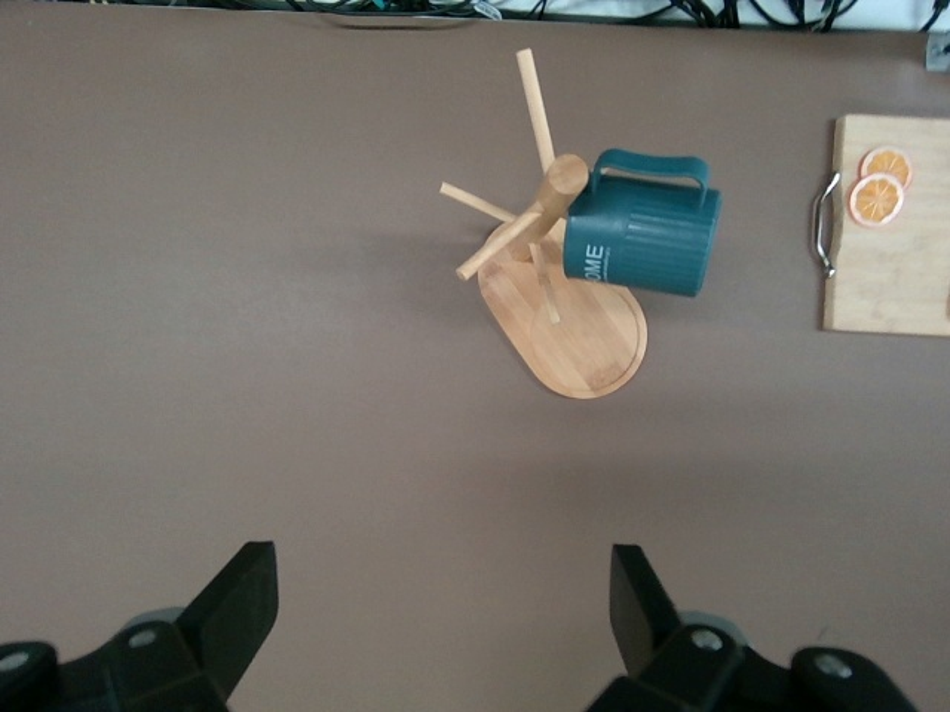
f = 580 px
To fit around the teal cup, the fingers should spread 3.8 in.
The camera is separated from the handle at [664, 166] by 14.7 in.
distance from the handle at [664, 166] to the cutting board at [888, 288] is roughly 16.9 in
